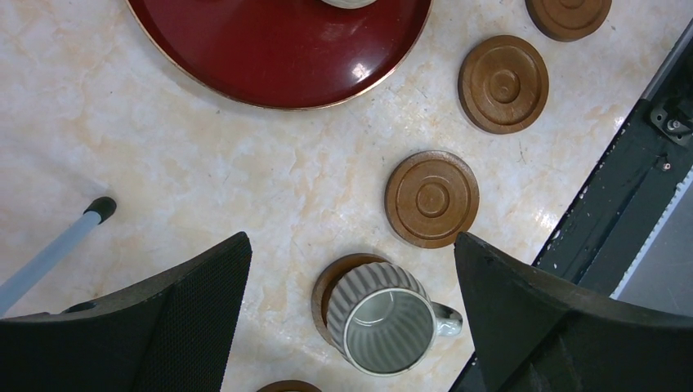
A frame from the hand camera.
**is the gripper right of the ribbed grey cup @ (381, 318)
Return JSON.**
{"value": false}

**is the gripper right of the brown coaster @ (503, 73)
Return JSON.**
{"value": false}

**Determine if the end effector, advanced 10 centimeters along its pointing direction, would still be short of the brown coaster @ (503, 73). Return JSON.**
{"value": true}

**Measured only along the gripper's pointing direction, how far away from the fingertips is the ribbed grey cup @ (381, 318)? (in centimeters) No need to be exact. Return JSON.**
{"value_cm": 6}

